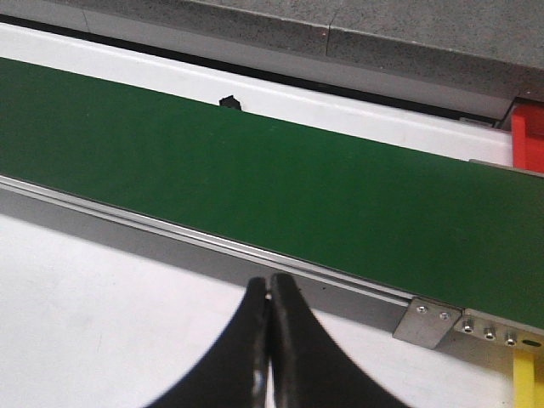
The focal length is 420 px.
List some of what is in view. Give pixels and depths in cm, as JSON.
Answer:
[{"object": "yellow strip", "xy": [527, 377], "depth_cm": 29.6}, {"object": "belt", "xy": [255, 169], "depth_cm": 37.0}, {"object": "red tray", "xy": [529, 137], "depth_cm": 50.0}]

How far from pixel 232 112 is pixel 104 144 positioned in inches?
4.88

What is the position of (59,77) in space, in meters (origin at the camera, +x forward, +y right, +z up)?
(0.457, -0.228, 0.126)

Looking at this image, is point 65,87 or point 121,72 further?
point 121,72

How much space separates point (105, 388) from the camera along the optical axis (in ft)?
1.047

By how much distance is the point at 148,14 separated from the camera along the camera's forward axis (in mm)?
557

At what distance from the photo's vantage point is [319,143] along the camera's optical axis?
392 millimetres

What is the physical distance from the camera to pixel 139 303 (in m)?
0.363

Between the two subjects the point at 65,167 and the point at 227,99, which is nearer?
the point at 65,167

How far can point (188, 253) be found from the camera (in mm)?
396

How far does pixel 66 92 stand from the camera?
441 mm

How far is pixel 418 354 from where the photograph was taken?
0.338m

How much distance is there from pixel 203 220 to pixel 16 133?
21.5 cm

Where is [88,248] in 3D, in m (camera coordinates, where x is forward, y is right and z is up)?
(0.400, -0.171, -0.052)

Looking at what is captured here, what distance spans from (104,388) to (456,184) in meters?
0.329

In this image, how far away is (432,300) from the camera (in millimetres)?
295

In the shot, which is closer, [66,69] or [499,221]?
[499,221]

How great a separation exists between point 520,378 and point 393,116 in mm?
326
